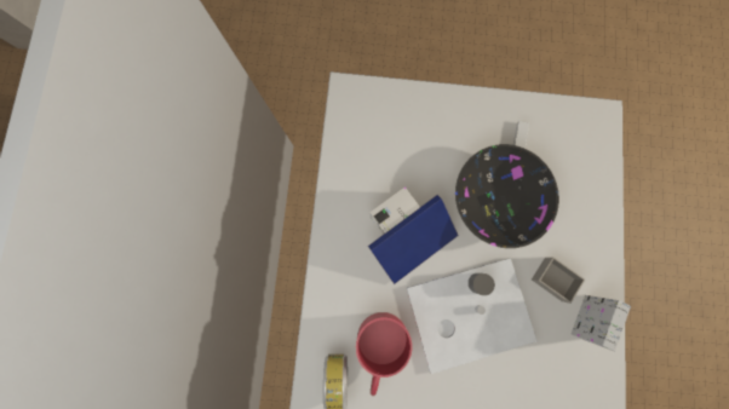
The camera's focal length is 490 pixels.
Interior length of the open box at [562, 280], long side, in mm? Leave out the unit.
60
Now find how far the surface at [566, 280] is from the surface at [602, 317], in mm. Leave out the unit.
104
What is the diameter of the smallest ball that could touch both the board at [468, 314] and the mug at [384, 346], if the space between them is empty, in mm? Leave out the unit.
19
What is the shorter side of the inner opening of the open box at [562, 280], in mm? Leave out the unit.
44
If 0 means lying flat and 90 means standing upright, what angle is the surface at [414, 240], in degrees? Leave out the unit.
49
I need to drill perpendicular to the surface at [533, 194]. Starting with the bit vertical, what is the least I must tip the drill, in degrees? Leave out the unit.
46
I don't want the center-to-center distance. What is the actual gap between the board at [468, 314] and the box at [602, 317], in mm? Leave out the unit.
64
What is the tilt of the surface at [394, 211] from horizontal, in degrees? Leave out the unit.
0
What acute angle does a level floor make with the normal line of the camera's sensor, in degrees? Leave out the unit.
84
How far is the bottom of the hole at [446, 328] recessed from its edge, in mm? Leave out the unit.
11
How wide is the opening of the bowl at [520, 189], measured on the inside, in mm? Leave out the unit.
170
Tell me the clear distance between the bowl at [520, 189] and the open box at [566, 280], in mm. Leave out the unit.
45
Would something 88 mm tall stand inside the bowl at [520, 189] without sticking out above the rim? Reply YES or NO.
NO
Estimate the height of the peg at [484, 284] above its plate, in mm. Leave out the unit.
45
